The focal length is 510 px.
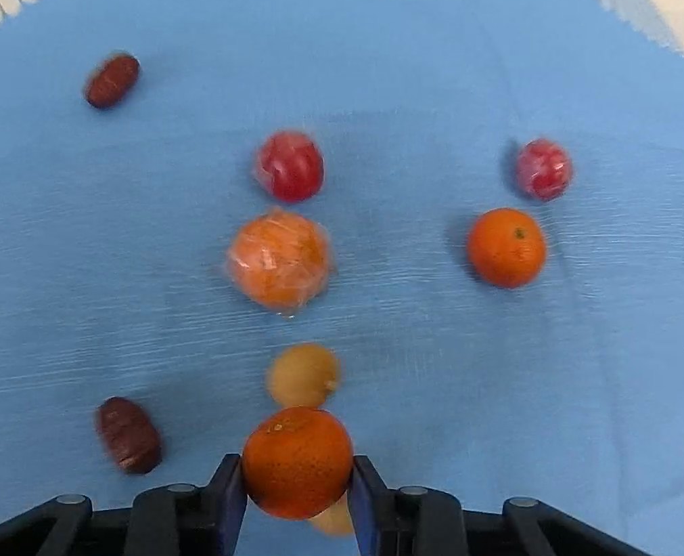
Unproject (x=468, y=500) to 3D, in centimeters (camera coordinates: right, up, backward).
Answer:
(5.6, -9.3, -19.5)

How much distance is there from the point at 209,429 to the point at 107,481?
47 mm

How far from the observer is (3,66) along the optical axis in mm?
224

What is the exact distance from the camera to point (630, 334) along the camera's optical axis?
0.783 feet

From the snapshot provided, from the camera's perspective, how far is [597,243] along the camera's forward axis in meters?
0.253

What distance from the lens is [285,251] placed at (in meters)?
0.185

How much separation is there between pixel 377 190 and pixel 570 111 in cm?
15.1

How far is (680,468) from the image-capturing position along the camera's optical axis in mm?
220

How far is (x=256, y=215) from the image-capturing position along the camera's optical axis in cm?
21.9

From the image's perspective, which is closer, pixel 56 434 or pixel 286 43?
pixel 56 434

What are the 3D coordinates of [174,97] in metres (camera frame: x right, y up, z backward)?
(-0.082, 0.093, -0.233)

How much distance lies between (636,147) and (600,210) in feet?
0.245

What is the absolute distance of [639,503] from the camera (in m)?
0.209

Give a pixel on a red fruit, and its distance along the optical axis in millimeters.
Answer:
(289, 166), 208 millimeters

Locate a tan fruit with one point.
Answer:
[302, 374]

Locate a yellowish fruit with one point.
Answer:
[333,520]

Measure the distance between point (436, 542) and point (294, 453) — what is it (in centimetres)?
5.7

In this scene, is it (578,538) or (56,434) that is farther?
(56,434)

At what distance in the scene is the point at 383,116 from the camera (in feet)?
0.821
